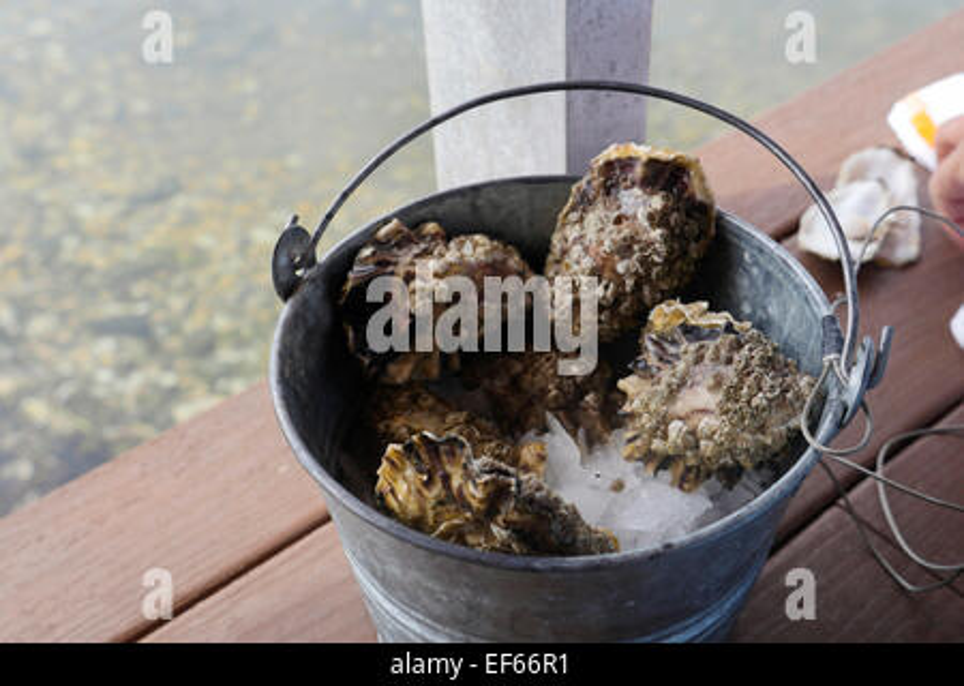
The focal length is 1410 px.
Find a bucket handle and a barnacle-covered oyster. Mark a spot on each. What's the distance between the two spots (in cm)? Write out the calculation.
Bucket handle: at (834, 341), depth ≈ 57.9 cm
Barnacle-covered oyster: at (480, 500), depth ≈ 55.8 cm
Difference across the image ≈ 15.8 cm
Depth difference = 57.9 − 55.8 = 2.1 cm
Distance = √(difference across the image² + depth difference²) = √(15.8² + 2.1²) = 15.9 cm
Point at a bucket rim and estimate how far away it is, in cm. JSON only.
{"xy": [543, 560], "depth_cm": 52.0}
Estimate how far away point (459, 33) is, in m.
0.821
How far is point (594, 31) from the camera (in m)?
0.769
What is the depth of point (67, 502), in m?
0.791
